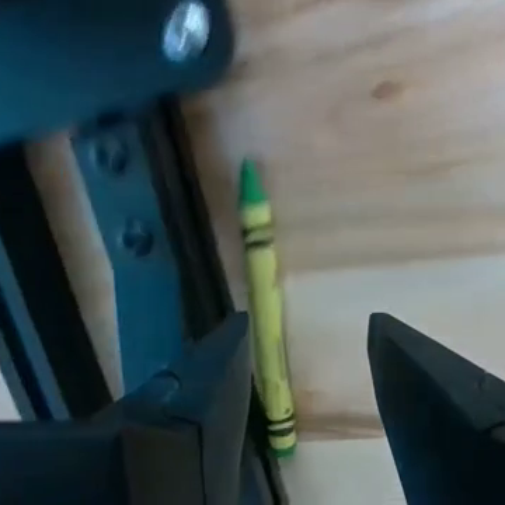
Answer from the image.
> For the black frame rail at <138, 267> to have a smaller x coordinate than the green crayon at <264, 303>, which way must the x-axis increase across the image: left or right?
right
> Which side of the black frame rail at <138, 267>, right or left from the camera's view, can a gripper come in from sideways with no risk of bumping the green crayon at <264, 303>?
left
